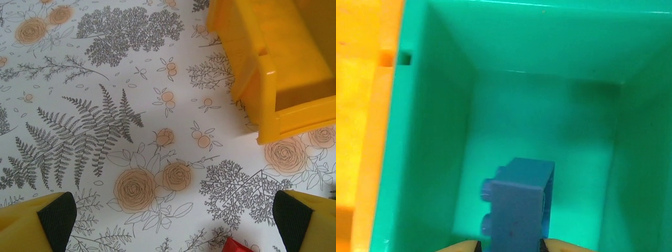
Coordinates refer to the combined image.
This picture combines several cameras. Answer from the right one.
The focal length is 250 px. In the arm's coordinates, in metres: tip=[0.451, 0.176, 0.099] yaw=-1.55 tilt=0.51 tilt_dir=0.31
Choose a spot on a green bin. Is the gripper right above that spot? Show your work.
Green bin: pixel (437, 129)
Where the gripper would land: (511, 251)
Error right in the image ≈ -0.041 m
Error up in the image ≈ 0.052 m
Image right, in the arm's axes = (cos(yaw), sin(yaw)) = (cos(-1.55), sin(-1.55)) = (0.021, -1.000)
Image up, in the arm's axes = (-sin(yaw), cos(yaw)) = (1.000, 0.021)
Move = error right · image right + error up · image up = -0.041 · (0.021, -1.000) + 0.052 · (1.000, 0.021) = (0.051, 0.042) m
New position = tip + move = (0.451, 0.176) + (0.051, 0.042) = (0.502, 0.218) m
Length of the move = √(0.051² + 0.042²) = 0.066 m
Lined up (within 0.02 m)? 0.066 ≥ 0.02, so no
